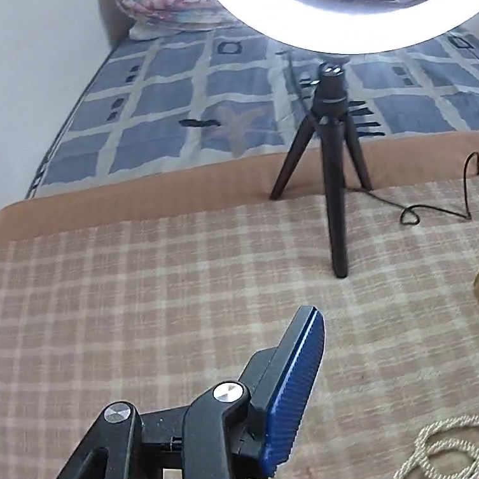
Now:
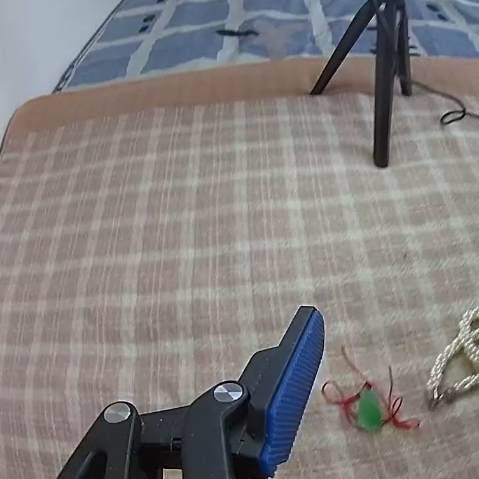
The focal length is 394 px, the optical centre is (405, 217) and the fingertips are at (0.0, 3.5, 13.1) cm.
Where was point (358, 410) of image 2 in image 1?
out of view
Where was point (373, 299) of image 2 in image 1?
[333, 422]
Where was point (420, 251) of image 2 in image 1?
[377, 370]
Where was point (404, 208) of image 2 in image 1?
[362, 325]
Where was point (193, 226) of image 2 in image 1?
[165, 352]
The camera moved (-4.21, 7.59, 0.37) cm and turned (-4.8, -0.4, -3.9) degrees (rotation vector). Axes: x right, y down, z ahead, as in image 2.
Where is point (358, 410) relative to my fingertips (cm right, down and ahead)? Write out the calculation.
Same point in image 1: out of view, so can't triangulate
Depth ~ 23.9 cm
Right of the camera ~ -3.2 cm
Down from the camera ~ 12.9 cm
From the fingertips = (right, down, depth) - fingertips = (-3.2, 12.9, 23.9) - (0.0, 3.5, 13.1) = (-3.2, 9.4, 10.8) cm
If I closed now, would that point be between the fingertips? no
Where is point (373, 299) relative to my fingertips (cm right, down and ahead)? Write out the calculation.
Same point in image 1: (333, 422)
Lens distortion: too large to triangulate
Depth ~ 29.6 cm
Right of the camera = (x - centre x) * depth / focal length = (373 - 405) * 29.6 / 394 = -2.4 cm
Down from the camera = (y - centre y) * depth / focal length = (299 - 217) * 29.6 / 394 = 6.2 cm
From the fingertips = (right, down, depth) - fingertips = (-2.4, 6.2, 29.6) - (0.0, 3.5, 13.1) = (-2.4, 2.7, 16.5) cm
If I closed now, would that point be between the fingertips? no
